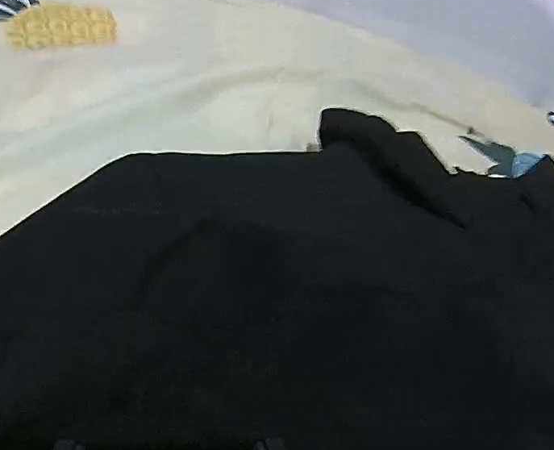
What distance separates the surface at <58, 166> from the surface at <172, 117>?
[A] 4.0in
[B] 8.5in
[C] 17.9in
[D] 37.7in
A
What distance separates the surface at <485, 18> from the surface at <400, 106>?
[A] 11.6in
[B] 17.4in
A
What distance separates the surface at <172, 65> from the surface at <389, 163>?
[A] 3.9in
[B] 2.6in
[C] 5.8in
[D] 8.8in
D
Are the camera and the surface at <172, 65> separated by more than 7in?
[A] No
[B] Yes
B
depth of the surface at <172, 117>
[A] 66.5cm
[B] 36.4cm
B
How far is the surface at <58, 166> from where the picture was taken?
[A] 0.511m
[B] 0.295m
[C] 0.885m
B
